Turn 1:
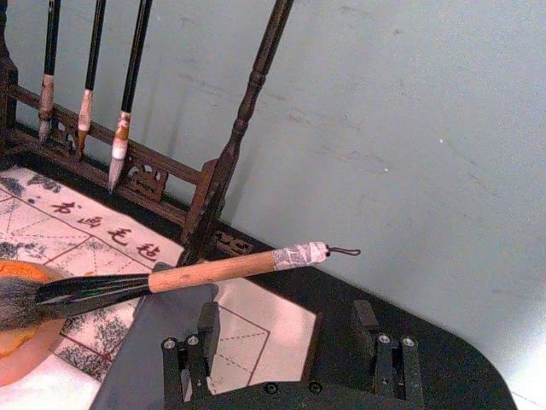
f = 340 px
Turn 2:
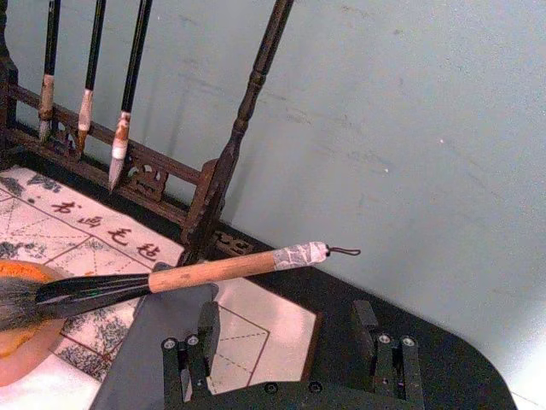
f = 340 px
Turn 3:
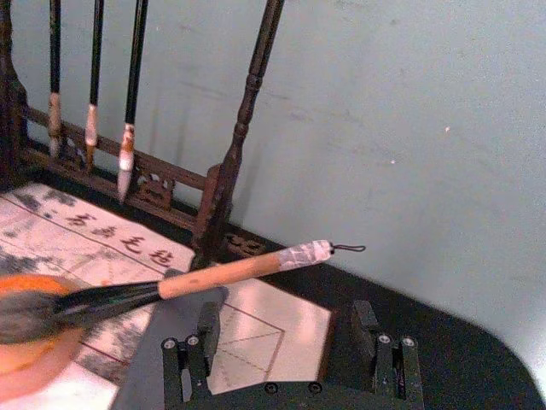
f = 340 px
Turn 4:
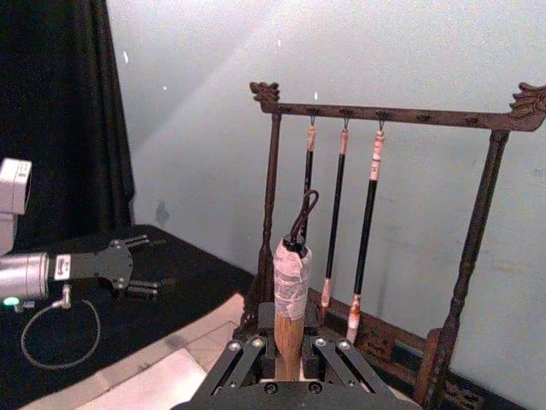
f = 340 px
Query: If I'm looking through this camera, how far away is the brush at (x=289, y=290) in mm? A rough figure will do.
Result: 121 millimeters.
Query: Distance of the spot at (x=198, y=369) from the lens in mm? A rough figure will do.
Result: 436 millimeters.
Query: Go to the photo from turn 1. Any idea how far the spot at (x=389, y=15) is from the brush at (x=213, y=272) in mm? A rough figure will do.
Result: 301 millimeters.
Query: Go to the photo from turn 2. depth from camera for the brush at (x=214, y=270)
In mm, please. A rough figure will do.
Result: 212 millimeters.
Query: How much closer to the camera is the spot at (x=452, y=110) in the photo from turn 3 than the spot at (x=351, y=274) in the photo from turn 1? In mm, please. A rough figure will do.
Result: 102 millimeters.
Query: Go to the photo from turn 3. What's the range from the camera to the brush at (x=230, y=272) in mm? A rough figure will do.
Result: 217 millimeters.
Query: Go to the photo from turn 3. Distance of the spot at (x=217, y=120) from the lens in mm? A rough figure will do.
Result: 425 millimeters.
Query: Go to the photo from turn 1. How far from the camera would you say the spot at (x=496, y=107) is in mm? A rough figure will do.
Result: 333 millimeters.
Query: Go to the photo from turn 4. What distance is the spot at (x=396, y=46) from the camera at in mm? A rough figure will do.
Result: 438 millimeters.
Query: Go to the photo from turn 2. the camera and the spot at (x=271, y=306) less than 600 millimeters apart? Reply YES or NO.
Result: YES.
